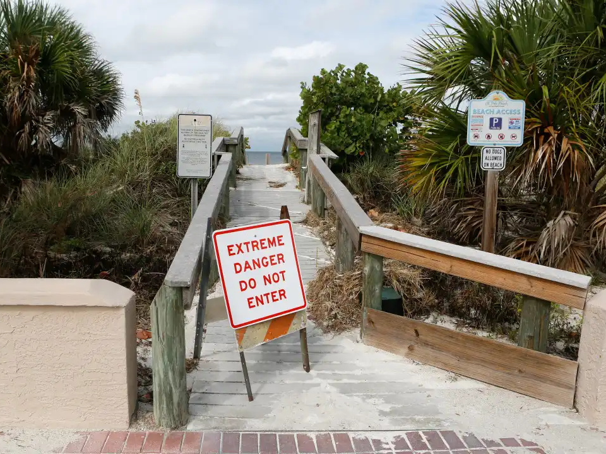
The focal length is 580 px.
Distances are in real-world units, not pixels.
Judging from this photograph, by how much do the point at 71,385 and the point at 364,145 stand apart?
9085mm

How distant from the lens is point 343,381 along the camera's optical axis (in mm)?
4443

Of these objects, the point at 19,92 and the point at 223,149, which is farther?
the point at 223,149

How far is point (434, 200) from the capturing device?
7614mm

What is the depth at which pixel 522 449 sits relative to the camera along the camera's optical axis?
11.8ft

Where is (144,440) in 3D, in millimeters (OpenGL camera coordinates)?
(-970, -1311, -3532)

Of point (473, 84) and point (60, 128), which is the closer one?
point (473, 84)

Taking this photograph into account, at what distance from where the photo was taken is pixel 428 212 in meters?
8.94

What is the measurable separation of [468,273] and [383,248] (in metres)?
0.75

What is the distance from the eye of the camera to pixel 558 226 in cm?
671

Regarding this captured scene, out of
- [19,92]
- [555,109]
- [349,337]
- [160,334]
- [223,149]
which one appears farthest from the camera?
[223,149]

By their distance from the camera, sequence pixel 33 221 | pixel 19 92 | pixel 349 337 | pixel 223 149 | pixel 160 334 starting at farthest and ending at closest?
pixel 223 149 > pixel 19 92 > pixel 33 221 > pixel 349 337 > pixel 160 334

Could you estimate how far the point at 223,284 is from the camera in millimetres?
3992

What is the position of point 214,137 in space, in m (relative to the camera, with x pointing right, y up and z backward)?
(-2.28, 2.33, -14.99)

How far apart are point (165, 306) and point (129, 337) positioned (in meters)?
0.29

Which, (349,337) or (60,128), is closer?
(349,337)

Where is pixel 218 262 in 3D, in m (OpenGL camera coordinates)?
(-0.59, -0.25, -4.05)

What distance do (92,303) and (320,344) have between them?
2.32 meters

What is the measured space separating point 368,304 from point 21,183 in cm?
742

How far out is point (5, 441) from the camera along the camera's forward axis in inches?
137

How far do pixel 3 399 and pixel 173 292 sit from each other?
126 centimetres

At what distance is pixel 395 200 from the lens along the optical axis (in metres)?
9.90

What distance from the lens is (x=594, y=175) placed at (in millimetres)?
6960
